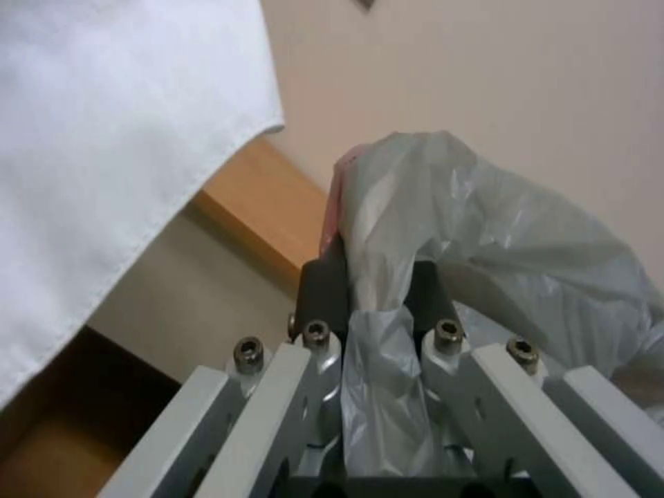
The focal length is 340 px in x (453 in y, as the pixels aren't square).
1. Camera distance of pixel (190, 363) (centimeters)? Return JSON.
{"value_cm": 33.7}
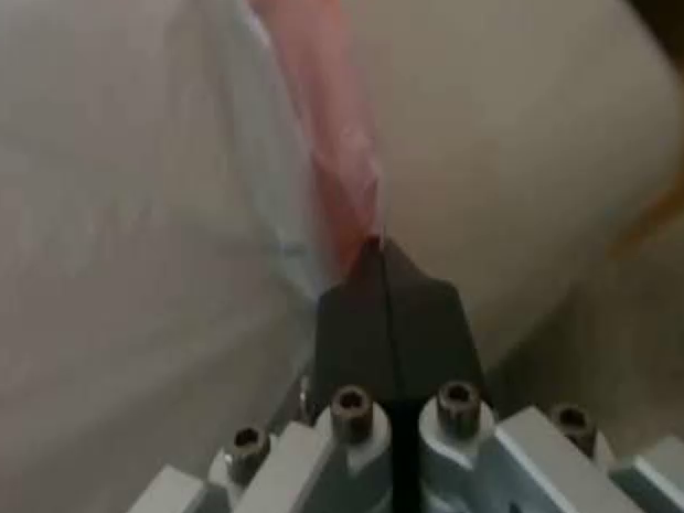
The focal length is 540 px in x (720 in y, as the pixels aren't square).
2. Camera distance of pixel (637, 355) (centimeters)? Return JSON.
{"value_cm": 58.2}
